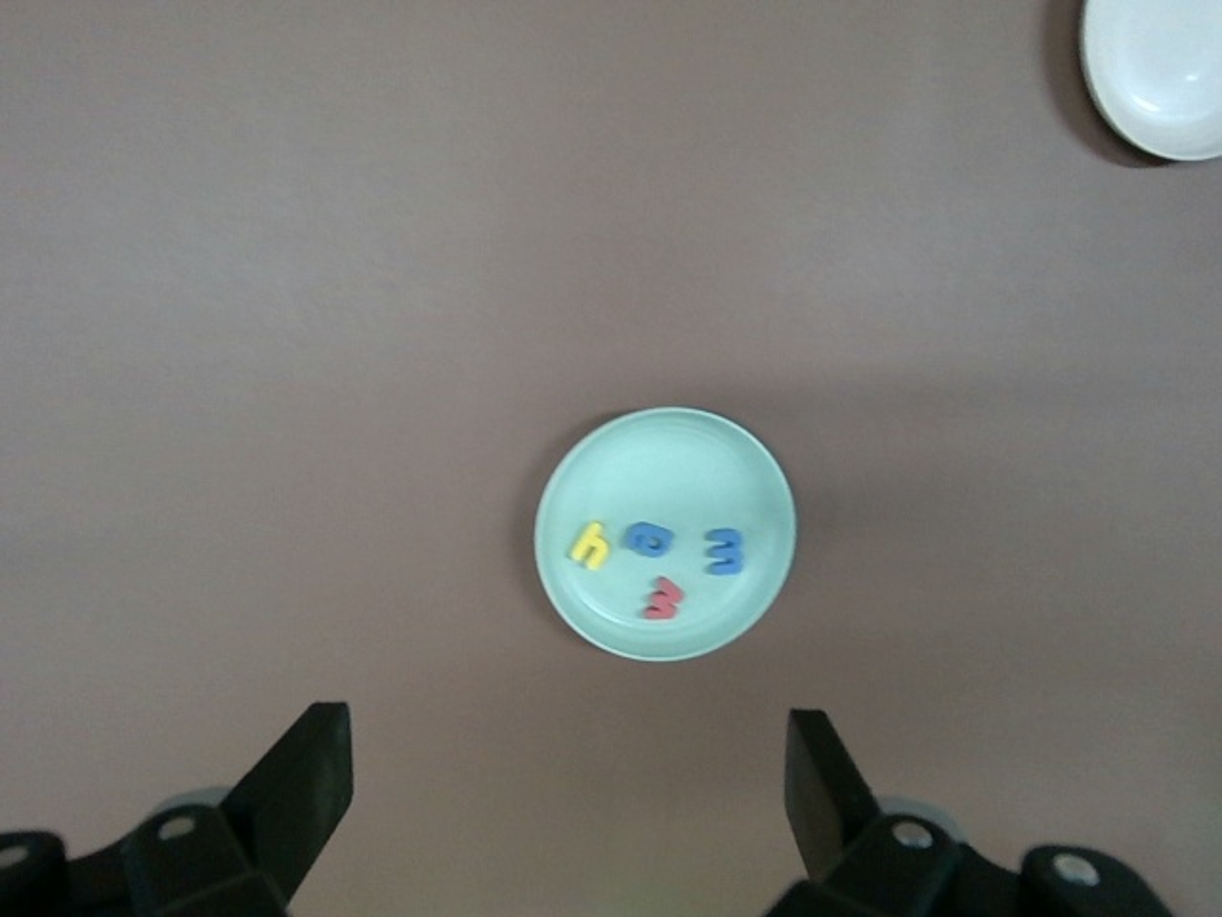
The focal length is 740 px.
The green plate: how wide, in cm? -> Approximately 20.0 cm.
